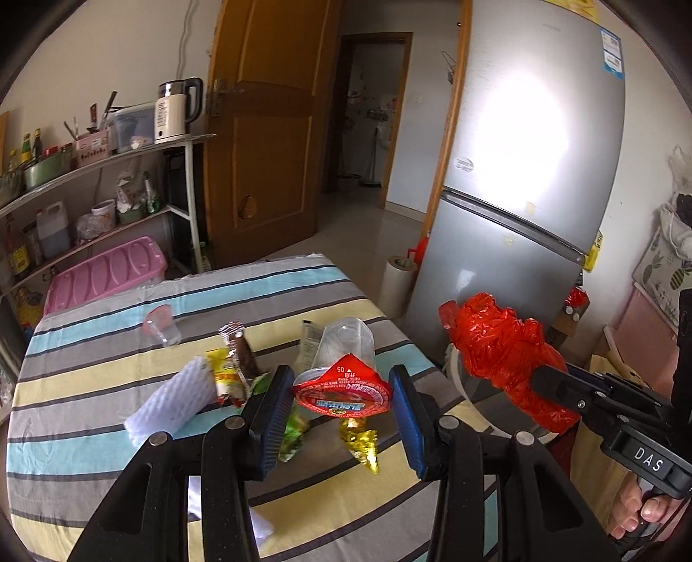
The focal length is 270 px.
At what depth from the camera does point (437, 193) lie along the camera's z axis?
1184mm

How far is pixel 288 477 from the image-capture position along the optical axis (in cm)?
18.4

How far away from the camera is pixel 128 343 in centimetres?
25.9

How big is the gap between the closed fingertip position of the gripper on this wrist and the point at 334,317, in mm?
229

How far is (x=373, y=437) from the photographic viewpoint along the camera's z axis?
0.626ft

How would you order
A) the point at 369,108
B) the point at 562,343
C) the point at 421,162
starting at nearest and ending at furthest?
the point at 562,343 → the point at 421,162 → the point at 369,108

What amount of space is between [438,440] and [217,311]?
338 millimetres

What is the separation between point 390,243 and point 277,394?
75.34 inches

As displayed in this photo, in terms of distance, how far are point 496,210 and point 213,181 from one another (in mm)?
1110

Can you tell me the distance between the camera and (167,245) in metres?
1.174

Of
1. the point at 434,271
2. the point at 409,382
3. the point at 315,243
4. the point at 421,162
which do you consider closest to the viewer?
the point at 409,382

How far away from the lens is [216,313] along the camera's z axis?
13.14 inches

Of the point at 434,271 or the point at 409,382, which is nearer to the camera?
the point at 409,382

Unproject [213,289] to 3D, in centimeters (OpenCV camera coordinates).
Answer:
(-20.0, -2.0, 37.3)

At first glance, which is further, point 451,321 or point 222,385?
point 222,385

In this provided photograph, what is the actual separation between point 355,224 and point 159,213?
4.978 ft

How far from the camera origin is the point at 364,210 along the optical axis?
8.102ft

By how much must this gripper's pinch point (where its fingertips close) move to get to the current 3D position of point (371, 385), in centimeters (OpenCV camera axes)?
(1.1, -0.3, -3.2)

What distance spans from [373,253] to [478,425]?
5.091 feet

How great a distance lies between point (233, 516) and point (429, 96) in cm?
269.7

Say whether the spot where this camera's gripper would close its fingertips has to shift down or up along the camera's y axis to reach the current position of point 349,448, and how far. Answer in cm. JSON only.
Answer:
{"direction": "down", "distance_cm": 8.6}

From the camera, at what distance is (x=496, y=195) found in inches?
23.45

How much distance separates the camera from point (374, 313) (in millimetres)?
377

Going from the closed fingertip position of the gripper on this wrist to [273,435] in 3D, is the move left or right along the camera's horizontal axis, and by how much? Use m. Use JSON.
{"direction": "left", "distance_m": 0.023}

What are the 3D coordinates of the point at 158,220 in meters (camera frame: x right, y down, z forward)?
(-0.924, -0.410, 1.047)

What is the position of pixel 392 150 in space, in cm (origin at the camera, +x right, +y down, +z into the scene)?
(47.2, -148.1, 225.9)

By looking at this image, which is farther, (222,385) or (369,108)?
(369,108)
